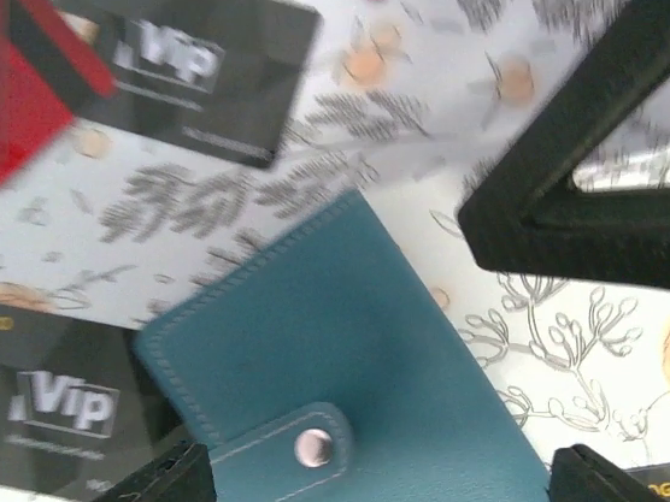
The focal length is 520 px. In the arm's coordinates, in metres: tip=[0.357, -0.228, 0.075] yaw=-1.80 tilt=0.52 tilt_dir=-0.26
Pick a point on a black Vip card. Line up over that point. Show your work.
Black Vip card: pixel (50, 417)
Going straight down, the gripper lands at: (381, 428)
Gap right in the image ≈ -0.100 m
Gap up in the image ≈ 0.001 m
Image right, in the arm's axes = (cos(yaw), sin(yaw)) = (cos(-1.80), sin(-1.80)) = (-0.227, -0.974)
Image up, in the arm's axes = (-sin(yaw), cos(yaw)) = (0.974, -0.227)
Move = gap right · image right + gap up · image up = -0.100 · (-0.227, -0.974) + 0.001 · (0.974, -0.227) = (0.024, 0.097) m
Target = tip + move = (0.357, -0.228) + (0.024, 0.097) = (0.381, -0.131) m
Distance to move = √(0.024² + 0.097²) = 0.100 m
Lined up before the move (within 0.02 m)? 0.100 ≥ 0.02, so no
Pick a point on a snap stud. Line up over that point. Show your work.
Snap stud: pixel (312, 448)
Going straight down, the gripper lands at: (381, 428)
Gap right in the image ≈ -0.018 m
Gap up in the image ≈ -0.003 m
Image right, in the arm's axes = (cos(yaw), sin(yaw)) = (cos(-1.80), sin(-1.80)) = (-0.227, -0.974)
Image up, in the arm's axes = (-sin(yaw), cos(yaw)) = (0.974, -0.227)
Move = gap right · image right + gap up · image up = -0.018 · (-0.227, -0.974) + (-0.003) · (0.974, -0.227) = (0.001, 0.018) m
Target = tip + move = (0.357, -0.228) + (0.001, 0.018) = (0.358, -0.210) m
Distance to move = √(0.001² + 0.018²) = 0.018 m
Lined up before the move (within 0.02 m)? 0.018 < 0.02, so yes
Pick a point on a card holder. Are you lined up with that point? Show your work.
Card holder: pixel (319, 376)
Going straight down, the gripper lands at: (381, 428)
Gap right in the image ≈ -0.016 m
Gap up in the image ≈ 0.014 m
Image right, in the arm's axes = (cos(yaw), sin(yaw)) = (cos(-1.80), sin(-1.80)) = (-0.227, -0.974)
Image up, in the arm's axes = (-sin(yaw), cos(yaw)) = (0.974, -0.227)
Move = gap right · image right + gap up · image up = -0.016 · (-0.227, -0.974) + 0.014 · (0.974, -0.227) = (0.017, 0.012) m
Target = tip + move = (0.357, -0.228) + (0.017, 0.012) = (0.374, -0.216) m
Distance to move = √(0.017² + 0.012²) = 0.021 m
Lined up (within 0.02 m)? 0.021 ≥ 0.02, so no
